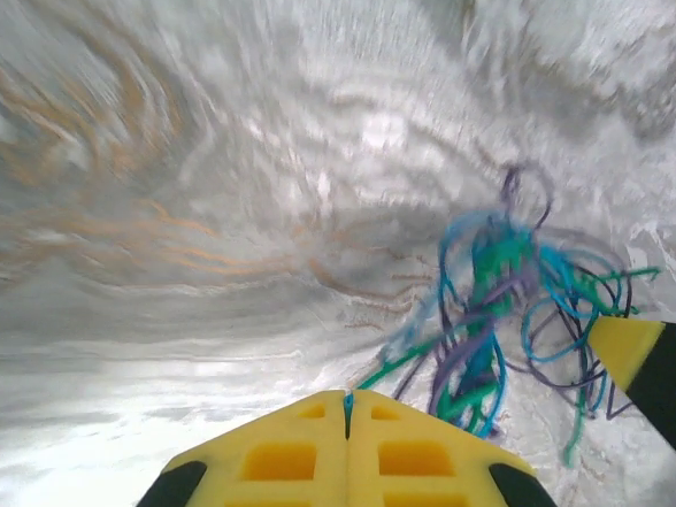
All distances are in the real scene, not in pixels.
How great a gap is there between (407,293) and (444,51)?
10.7 centimetres

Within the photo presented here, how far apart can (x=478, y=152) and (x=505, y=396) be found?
120 millimetres

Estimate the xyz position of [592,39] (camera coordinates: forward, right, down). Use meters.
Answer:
(0.268, 0.154, -0.129)

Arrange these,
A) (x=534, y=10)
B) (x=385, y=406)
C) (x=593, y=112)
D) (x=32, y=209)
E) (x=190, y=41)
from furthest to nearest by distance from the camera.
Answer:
1. (x=593, y=112)
2. (x=534, y=10)
3. (x=190, y=41)
4. (x=32, y=209)
5. (x=385, y=406)

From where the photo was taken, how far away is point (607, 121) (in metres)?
0.279

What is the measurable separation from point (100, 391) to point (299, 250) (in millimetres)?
72

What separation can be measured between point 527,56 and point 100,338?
0.231 meters

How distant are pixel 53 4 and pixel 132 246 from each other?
0.065m

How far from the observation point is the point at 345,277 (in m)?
0.167

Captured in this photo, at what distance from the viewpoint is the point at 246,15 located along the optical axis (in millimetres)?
144

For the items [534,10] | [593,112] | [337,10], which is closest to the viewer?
[337,10]

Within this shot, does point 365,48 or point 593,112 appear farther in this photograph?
point 593,112

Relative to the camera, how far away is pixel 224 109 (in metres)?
0.140

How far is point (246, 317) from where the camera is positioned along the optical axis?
14.5 cm

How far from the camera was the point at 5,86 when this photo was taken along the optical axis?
0.357 ft

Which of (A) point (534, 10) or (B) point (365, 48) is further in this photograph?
(A) point (534, 10)

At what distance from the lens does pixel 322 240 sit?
161 mm

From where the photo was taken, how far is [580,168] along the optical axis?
261 millimetres

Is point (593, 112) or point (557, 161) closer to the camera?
point (557, 161)

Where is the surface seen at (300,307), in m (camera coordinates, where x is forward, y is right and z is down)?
(0.157, -0.013, 0.019)

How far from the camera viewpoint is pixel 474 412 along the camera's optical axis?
0.208 meters

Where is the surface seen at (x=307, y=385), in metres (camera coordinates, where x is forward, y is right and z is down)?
(0.159, -0.011, 0.046)

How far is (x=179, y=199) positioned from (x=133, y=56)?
41 mm
